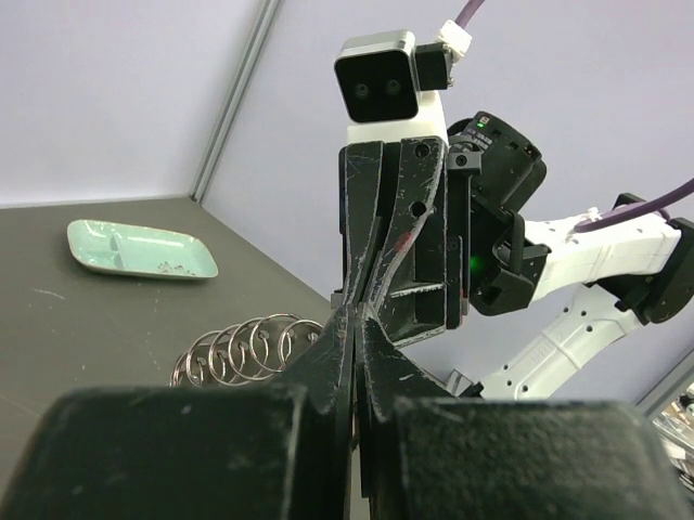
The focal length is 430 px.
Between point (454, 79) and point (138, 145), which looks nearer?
point (454, 79)

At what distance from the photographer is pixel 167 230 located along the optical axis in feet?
2.667

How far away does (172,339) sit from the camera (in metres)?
0.575

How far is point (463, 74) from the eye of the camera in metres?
0.757

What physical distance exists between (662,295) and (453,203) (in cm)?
35.0

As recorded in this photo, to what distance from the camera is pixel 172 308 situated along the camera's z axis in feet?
2.065

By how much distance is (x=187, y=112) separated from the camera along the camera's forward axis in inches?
34.47

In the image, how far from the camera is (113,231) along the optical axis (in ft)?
2.255

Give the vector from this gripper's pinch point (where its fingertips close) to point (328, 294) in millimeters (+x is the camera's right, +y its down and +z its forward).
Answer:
(-55, 54, 786)

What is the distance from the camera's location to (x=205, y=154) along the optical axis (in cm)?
99.1

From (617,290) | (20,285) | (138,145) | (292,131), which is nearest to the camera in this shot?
(617,290)

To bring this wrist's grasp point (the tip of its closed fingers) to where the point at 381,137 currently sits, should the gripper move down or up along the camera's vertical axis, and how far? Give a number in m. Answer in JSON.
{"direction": "up", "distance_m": 0.090}

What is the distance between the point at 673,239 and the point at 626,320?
0.343 feet

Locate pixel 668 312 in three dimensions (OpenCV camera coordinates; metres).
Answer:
(0.352, 0.058, 0.467)

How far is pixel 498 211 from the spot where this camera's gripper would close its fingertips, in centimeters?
19.2

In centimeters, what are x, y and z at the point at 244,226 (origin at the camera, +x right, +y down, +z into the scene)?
(-25.6, -8.0, 100.3)

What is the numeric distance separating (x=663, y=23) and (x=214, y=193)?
3.003ft

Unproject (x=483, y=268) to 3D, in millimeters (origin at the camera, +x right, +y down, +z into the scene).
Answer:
(100, 6, 324)

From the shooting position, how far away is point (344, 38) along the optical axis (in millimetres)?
835

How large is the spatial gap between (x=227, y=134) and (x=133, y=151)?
0.737ft

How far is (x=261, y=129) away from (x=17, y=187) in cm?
46.6

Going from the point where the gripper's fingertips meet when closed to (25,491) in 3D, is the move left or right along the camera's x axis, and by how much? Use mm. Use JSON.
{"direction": "left", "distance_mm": 24}

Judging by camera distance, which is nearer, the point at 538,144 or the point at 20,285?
the point at 20,285

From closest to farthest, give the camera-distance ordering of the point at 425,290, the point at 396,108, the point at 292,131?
the point at 425,290
the point at 396,108
the point at 292,131

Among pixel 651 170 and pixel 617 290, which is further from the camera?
pixel 651 170

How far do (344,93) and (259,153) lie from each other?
2.496 ft

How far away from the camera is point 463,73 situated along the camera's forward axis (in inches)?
29.77
